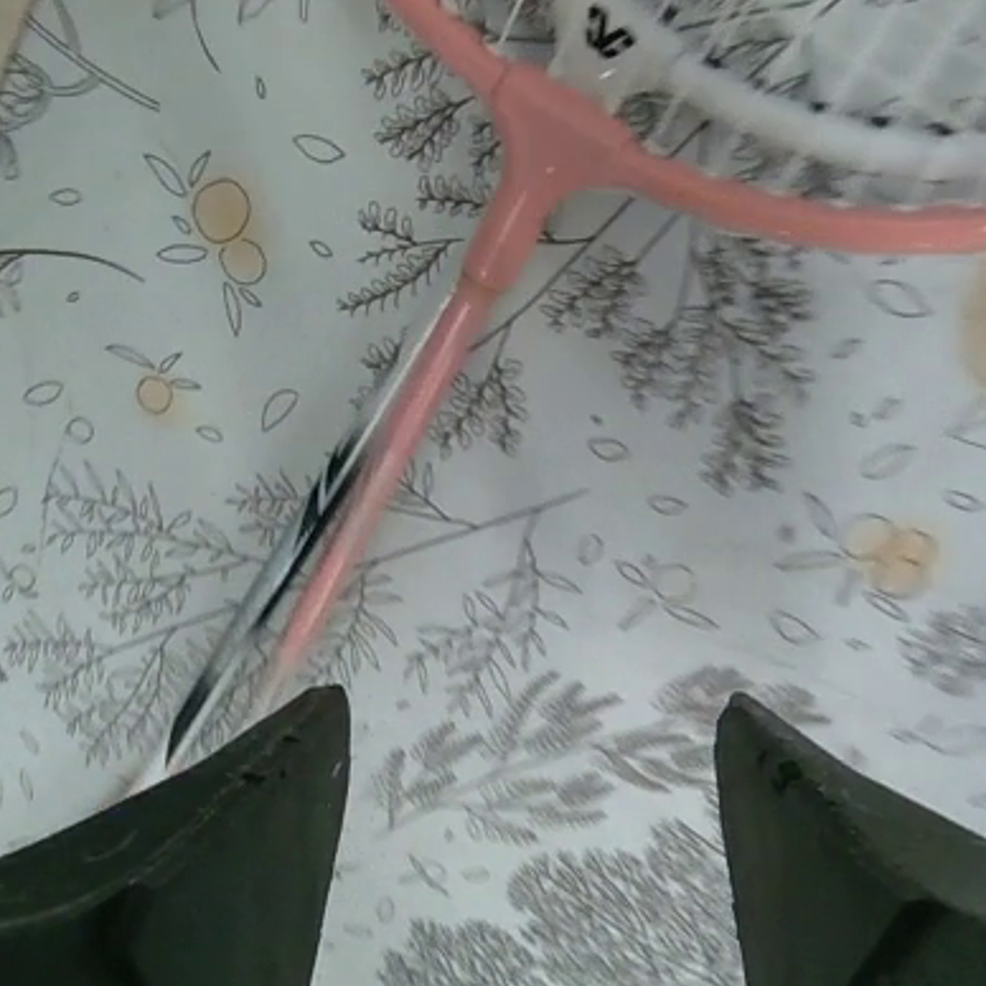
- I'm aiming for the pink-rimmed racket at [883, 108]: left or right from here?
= right
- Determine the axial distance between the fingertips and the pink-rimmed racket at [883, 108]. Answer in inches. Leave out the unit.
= 2.9
